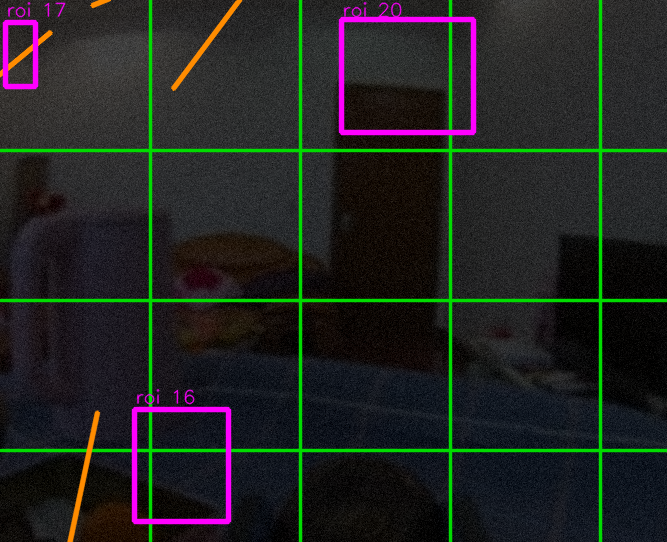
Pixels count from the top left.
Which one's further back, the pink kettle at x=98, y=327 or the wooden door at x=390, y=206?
the wooden door
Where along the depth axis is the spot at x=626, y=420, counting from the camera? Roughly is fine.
0.4 metres
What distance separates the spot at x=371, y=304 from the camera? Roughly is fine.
4.5 metres
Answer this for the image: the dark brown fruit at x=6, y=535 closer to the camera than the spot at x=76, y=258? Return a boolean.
true
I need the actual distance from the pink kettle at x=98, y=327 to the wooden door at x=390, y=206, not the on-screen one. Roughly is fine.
4.1 metres
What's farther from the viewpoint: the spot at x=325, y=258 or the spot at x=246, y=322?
the spot at x=325, y=258
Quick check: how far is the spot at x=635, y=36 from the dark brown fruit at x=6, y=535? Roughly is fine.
2.3 metres
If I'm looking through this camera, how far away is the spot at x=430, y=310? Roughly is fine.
4.6 metres
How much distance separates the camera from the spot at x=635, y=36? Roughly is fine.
1.8 metres
